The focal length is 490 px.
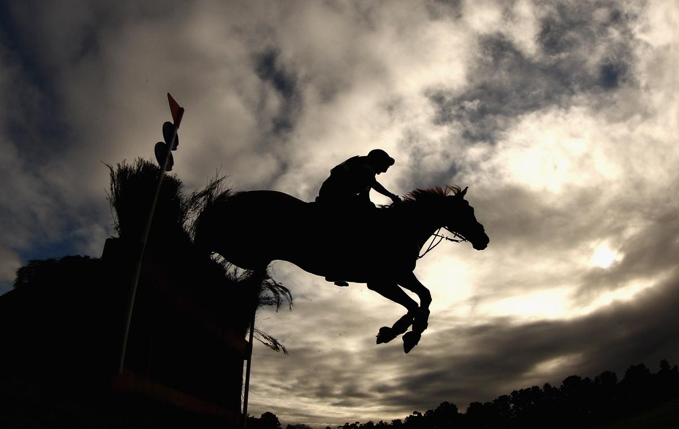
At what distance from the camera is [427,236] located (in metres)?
7.23

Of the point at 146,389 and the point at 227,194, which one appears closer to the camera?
the point at 146,389

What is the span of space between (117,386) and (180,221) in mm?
2852

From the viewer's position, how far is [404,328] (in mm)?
6512

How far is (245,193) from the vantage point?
6328mm

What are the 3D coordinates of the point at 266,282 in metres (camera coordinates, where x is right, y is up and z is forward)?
(-1.38, -1.28, 9.26)

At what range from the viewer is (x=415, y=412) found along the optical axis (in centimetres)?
895

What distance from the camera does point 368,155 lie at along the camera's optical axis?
6922 millimetres

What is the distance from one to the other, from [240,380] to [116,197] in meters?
4.84

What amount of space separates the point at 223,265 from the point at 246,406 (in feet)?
9.13

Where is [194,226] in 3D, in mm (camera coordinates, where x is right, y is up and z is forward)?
(-2142, -180, 7223)

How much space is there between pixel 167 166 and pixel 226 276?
2562mm

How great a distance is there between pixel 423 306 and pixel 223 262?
3.61 metres

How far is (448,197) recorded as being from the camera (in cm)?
755

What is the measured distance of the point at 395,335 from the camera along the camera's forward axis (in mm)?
6480

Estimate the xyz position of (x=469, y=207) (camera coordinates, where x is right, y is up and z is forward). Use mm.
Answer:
(2024, 101, 7598)

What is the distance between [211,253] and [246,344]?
3342 mm

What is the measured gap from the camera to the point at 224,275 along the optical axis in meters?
8.37

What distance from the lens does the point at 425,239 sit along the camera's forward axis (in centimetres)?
723
